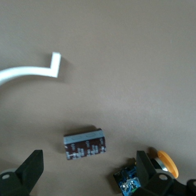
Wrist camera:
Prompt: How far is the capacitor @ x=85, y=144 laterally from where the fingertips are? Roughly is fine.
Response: 6 mm left

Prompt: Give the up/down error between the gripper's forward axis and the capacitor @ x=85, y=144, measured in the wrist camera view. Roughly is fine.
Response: 11 mm up

